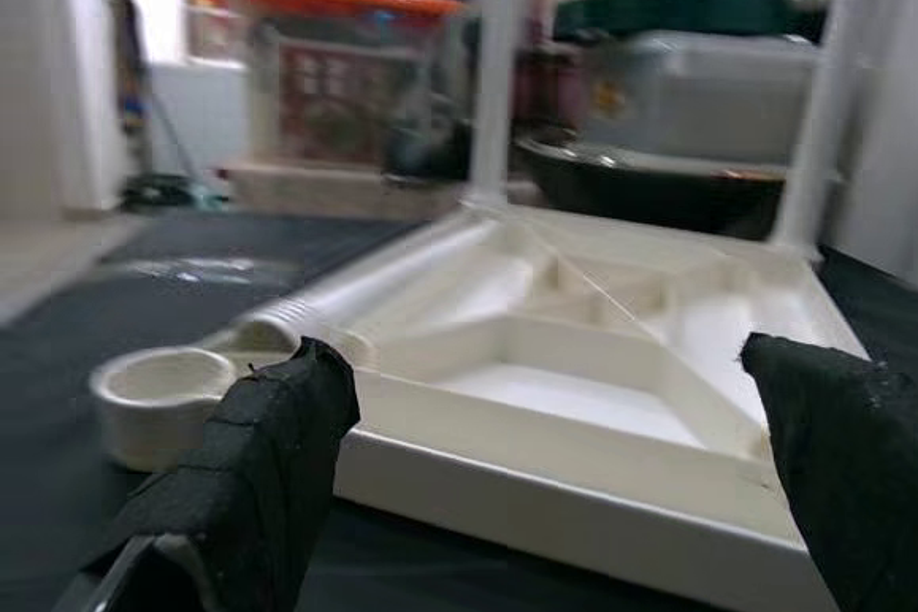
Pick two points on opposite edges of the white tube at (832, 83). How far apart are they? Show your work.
Actual size ≈ 3.7 cm
Edges: (813, 79), (853, 88)
Apparent size = √((853 - 813)² + (88 - 79)²) = 41 px
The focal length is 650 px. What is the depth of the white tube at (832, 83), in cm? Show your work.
Depth = focal length × actual size / apparent size = 650 × 3.7 / 41 = 58.7 cm
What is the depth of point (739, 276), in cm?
60.4
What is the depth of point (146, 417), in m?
0.264
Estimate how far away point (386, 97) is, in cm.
103.3
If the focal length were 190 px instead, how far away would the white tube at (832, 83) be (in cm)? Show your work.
Depth = focal length × actual size / apparent size = 190 × 3.7 / 41 = 17.1 cm
